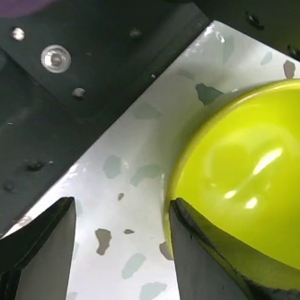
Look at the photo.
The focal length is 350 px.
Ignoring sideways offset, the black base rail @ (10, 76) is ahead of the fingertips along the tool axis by 63 millimetres.
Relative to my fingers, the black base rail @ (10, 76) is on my left.
